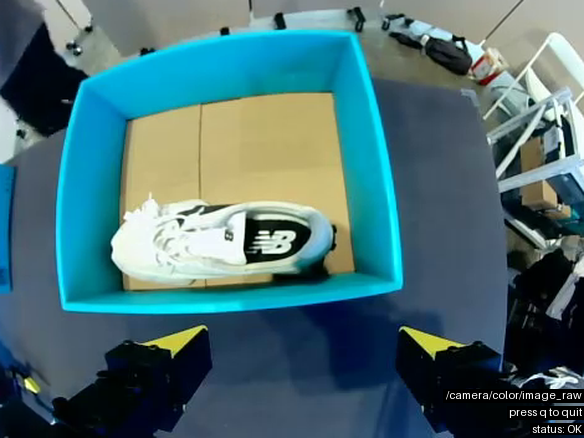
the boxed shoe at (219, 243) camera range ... 25 cm
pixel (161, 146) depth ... 37 cm
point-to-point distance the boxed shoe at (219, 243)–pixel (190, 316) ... 16 cm
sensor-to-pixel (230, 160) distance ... 37 cm
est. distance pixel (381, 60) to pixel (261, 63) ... 138 cm
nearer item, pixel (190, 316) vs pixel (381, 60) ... pixel (190, 316)
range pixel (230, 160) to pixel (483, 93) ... 192 cm
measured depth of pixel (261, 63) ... 31 cm
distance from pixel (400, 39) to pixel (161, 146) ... 170 cm
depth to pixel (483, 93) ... 134 cm
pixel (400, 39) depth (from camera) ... 132 cm
